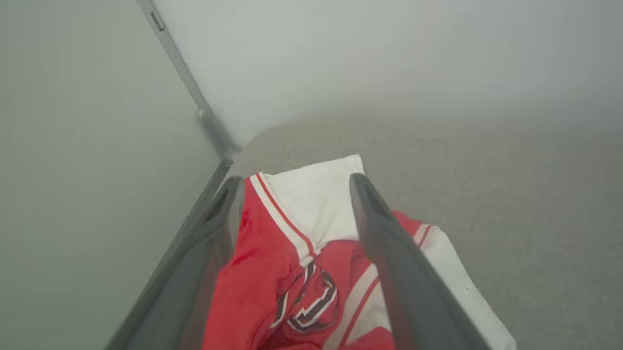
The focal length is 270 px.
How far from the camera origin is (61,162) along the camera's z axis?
0.39 m

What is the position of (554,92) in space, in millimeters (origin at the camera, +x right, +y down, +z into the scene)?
(399, -135, 414)

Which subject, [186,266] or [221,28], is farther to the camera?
[221,28]

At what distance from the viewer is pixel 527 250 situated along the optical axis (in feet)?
0.78

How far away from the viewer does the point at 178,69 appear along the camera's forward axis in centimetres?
56.9

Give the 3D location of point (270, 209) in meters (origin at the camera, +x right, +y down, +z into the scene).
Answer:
(-0.044, 0.037, 0.283)

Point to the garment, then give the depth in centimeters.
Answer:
(296, 279), 20.7 centimeters

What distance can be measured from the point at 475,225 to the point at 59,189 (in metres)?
0.57

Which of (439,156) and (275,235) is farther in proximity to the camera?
(439,156)

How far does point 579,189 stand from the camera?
0.893 ft

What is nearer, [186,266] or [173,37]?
[186,266]

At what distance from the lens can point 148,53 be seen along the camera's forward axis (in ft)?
1.62

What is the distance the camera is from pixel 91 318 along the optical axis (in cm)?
44.2

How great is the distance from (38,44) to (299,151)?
39.2 cm

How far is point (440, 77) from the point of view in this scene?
1.492 ft

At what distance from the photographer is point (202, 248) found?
2.85 inches

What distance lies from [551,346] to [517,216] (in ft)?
0.38

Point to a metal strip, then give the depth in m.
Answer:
(182,74), 0.579 m

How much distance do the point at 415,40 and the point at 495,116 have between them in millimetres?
210
